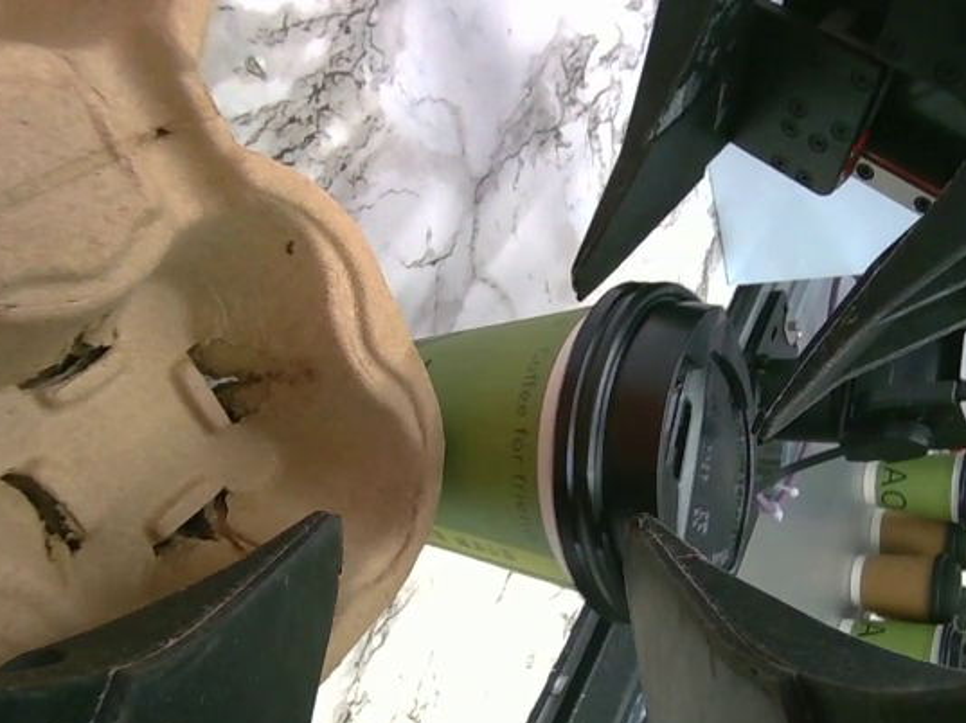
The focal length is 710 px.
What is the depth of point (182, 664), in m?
0.078
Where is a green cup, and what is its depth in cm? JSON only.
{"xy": [934, 486], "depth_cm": 82.8}
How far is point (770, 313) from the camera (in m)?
0.551
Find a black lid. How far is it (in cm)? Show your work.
Position in the image: (947, 571)
Edges: (946, 554), (946, 621)
Apparent size = 621 - 554 = 67 px
Real size ≈ 7.6 cm
Distance from the camera = focal length * real size / apparent size = 710 * 7.6 / 67 = 80.5 cm
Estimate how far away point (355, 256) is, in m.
0.149
